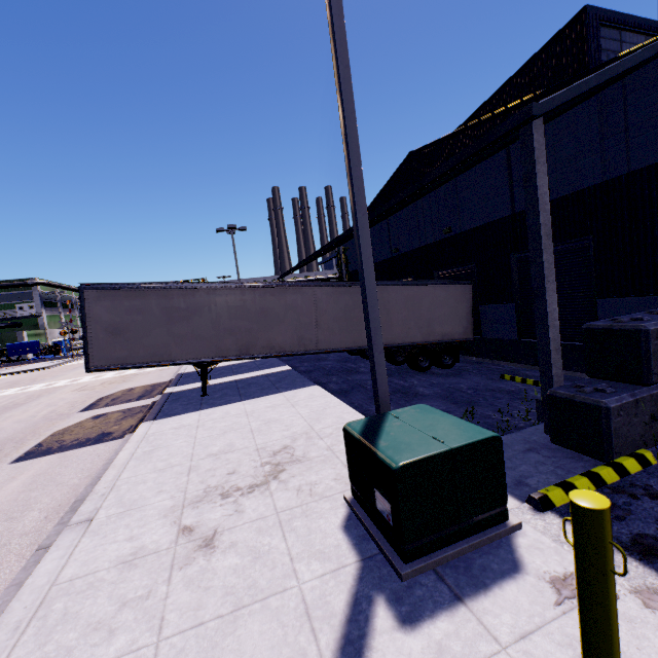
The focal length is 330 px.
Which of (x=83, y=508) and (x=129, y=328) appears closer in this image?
(x=83, y=508)

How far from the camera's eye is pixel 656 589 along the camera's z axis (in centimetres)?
286

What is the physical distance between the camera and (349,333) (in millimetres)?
13336

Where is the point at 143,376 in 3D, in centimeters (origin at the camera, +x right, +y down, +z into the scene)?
(-1145, 295, 2030)

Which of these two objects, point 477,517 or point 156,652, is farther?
point 477,517

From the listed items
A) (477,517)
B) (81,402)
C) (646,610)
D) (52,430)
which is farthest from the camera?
(81,402)

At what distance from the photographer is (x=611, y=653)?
2.12 meters

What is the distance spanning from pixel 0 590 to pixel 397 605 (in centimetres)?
481

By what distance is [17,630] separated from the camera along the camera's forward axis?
10.1 ft

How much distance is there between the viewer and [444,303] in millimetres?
14781

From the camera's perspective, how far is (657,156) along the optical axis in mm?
8594

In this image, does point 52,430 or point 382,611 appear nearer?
point 382,611

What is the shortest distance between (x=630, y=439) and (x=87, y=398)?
1933 centimetres

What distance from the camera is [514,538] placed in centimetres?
345

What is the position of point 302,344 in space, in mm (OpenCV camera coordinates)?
(-1015, 617, 12734)

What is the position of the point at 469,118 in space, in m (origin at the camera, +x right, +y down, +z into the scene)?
(6.27, -9.39, 14.70)

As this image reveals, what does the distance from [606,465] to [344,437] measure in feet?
11.8

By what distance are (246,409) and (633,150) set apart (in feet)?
42.4

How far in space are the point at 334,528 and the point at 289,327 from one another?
908cm

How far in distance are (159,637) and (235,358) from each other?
30.8ft

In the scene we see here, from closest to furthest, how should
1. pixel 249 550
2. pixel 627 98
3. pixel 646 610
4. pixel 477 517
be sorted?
pixel 646 610, pixel 477 517, pixel 249 550, pixel 627 98

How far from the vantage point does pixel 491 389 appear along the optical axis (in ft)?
36.5

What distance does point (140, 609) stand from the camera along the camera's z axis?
3.17m
